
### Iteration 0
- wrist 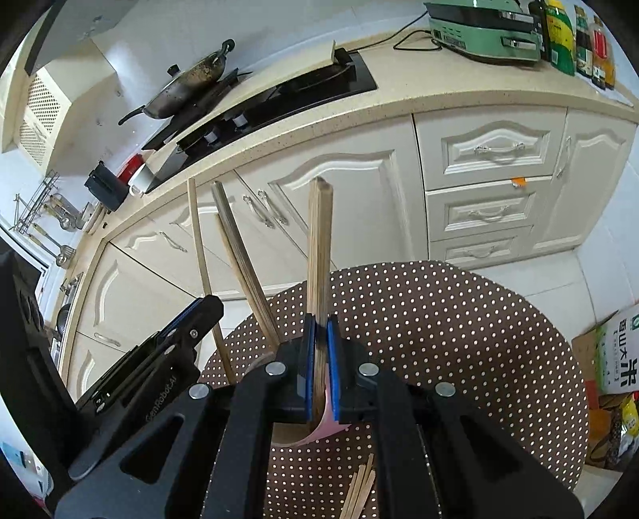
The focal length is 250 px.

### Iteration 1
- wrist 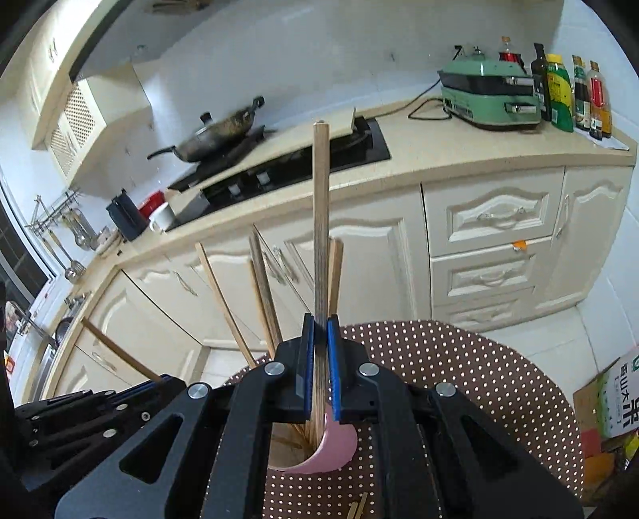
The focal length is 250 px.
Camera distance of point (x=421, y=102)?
732 mm.
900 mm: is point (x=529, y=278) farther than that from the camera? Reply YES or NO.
NO.
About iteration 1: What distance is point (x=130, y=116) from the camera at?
749 mm.
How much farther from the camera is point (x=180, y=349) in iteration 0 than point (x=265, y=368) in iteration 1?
28 mm.
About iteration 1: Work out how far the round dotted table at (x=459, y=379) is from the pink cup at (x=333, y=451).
164 mm.
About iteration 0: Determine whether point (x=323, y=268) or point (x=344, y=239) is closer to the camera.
Point (x=323, y=268).
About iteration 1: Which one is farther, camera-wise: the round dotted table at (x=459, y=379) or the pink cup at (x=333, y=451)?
The round dotted table.
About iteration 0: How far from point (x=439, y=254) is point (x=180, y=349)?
828 mm.
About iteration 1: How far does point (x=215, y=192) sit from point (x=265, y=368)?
804 mm.
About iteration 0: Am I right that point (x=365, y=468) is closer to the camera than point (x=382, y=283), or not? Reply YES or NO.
YES.
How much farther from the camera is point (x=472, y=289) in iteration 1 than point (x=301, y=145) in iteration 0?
189 mm.
